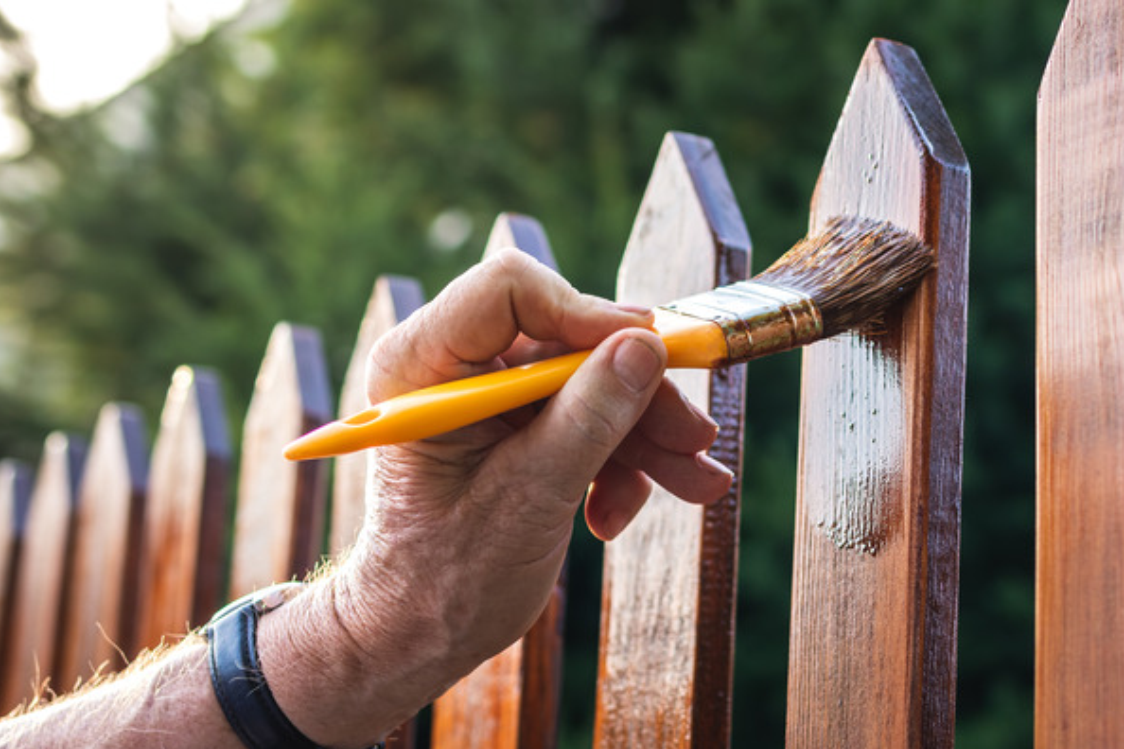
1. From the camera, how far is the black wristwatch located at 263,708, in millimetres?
Approx. 581 mm.
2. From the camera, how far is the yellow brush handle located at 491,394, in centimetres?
Approx. 49.6 cm.
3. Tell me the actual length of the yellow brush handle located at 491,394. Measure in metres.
Approx. 0.129 m.
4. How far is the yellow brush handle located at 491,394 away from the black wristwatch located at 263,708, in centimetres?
Approx. 16.0 cm.
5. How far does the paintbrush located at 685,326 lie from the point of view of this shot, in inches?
Approx. 20.1 in.
